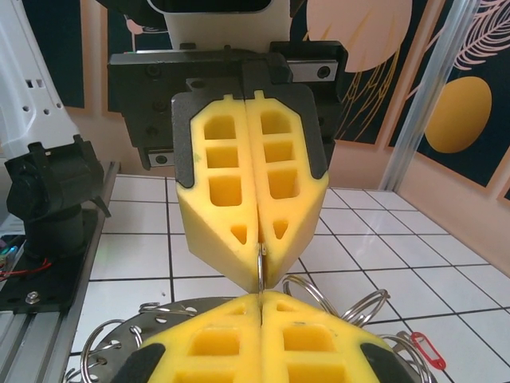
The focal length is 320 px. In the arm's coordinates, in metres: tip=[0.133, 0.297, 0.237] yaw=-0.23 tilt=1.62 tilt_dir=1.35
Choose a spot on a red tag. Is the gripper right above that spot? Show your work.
Red tag: at (420, 341)
Going straight down, the gripper lands at: (261, 311)
Error right in the picture: about 0.253 m
Error up in the picture: about 0.217 m (measured parallel to the ground, though from here the point appears below the landing spot)
Picture right, in the arm's axes = (cos(yaw), sin(yaw)) = (cos(-0.23), sin(-0.23)) = (0.974, -0.228)
Picture up, in the arm's axes = (-sin(yaw), cos(yaw)) = (0.228, 0.974)
Move = error right * picture right + error up * picture up = 0.253 * (0.974, -0.228) + 0.217 * (0.228, 0.974) = (0.296, 0.154) m
Goal = tip + move = (0.133, 0.297) + (0.296, 0.154) = (0.429, 0.451) m
Distance to move = sqrt(0.296^2 + 0.154^2) = 0.334 m
Lined up (within 0.02 m)? 0.334 >= 0.02, so no
